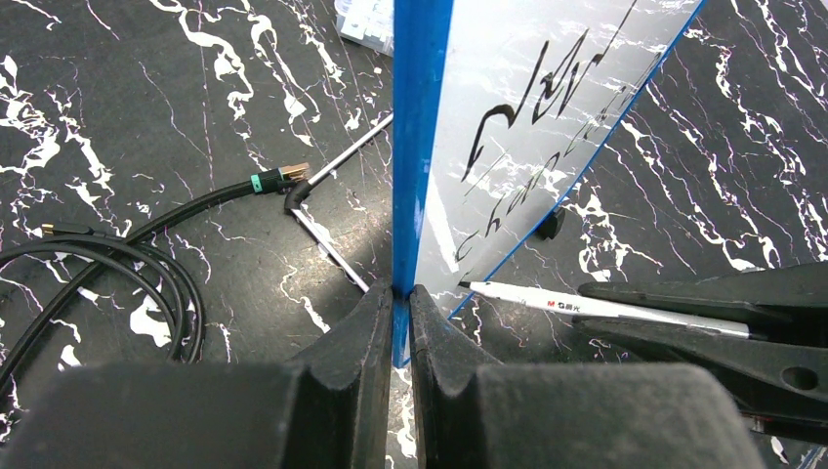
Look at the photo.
[request] Which horizontal direction must the marker at pixel (564, 303) itself travel to be centred in the picture?
[reply] left
[request] With respect to the whiteboard at pixel (495, 171), where is the marker at pixel (564, 303) in depth from the camera: farther or closer?
[reply] farther
[request] If the goal is alignment with the whiteboard at pixel (495, 171), is the correct sideways move for the gripper right or left?
[reply] right
[request] To get the marker at pixel (564, 303) to the whiteboard at pixel (495, 171), which way does it have to go in the frame: down or up?
[reply] up
